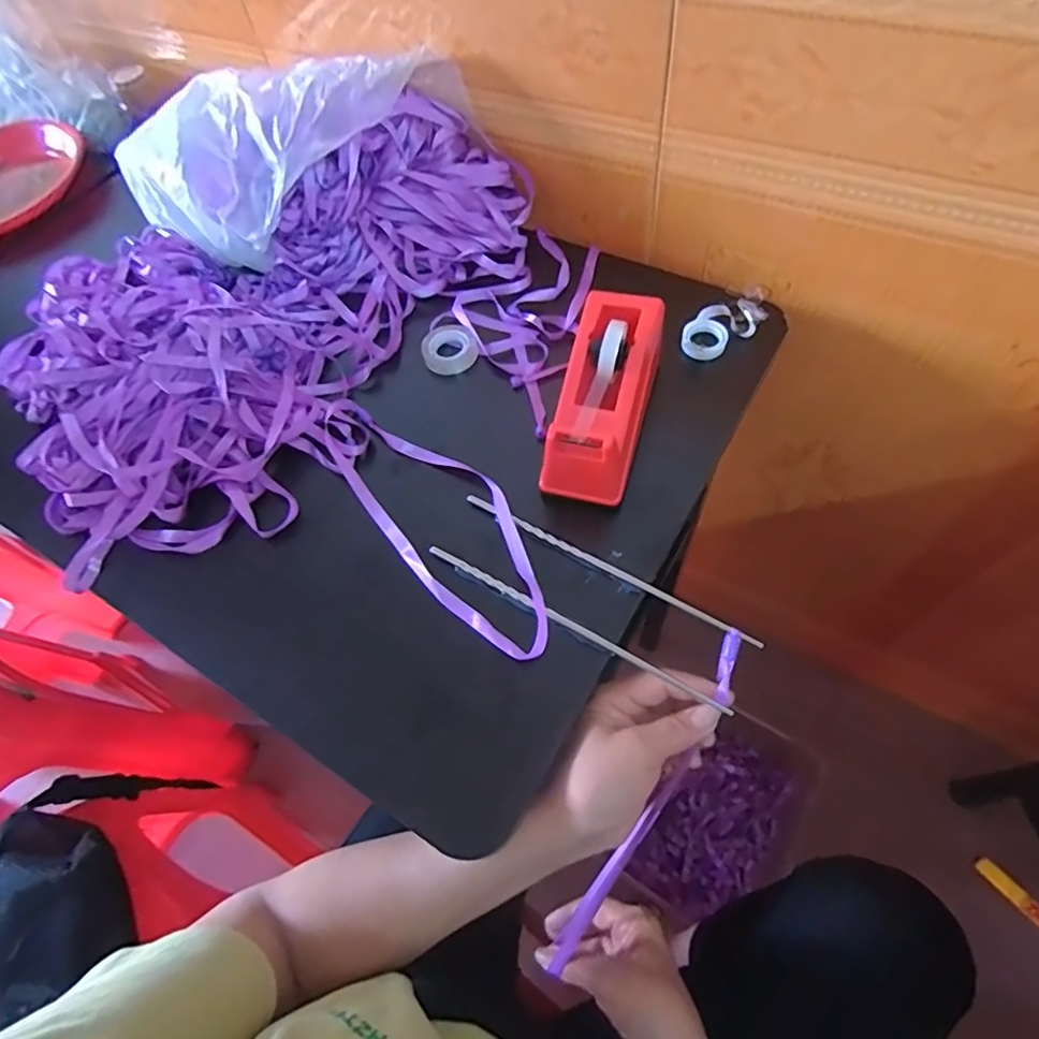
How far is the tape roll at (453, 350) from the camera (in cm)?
53.3
